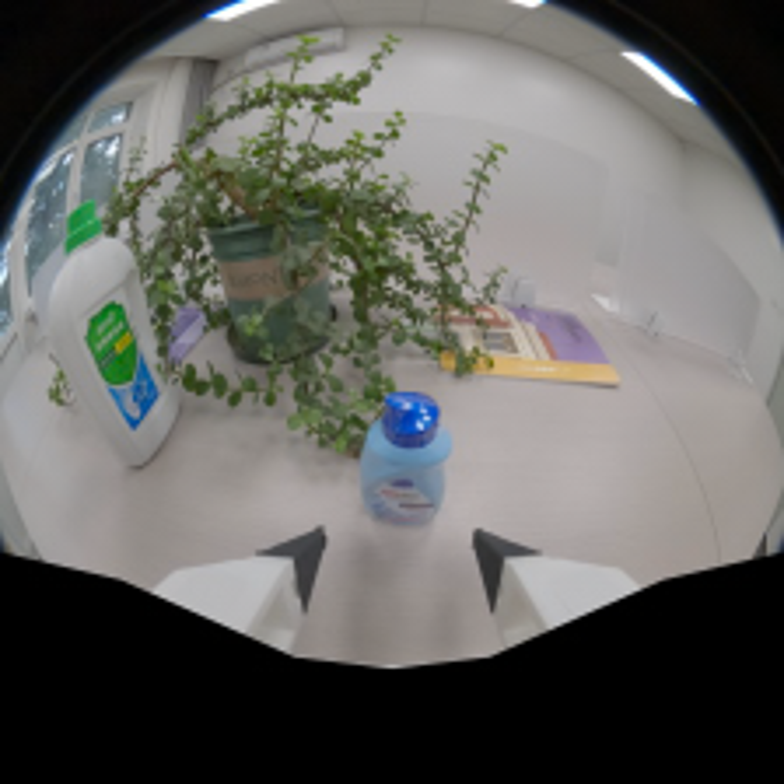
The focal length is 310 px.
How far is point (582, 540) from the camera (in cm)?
18.9
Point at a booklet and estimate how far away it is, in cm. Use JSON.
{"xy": [519, 341], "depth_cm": 38.9}
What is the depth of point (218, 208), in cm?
27.0
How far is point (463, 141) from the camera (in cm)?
30.7
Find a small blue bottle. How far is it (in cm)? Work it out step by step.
Location: (404, 456)
Endpoints: (366, 451), (442, 463)
Size in the image = √((442 − 366)² + (463 − 451)²) = 77 px
Physical size ≈ 4.0 cm
Distance = focal length × physical size ÷ size in the image = 310 × 4.0 ÷ 77 = 16.1 cm
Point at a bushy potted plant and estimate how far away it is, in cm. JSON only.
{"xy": [288, 218], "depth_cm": 22.3}
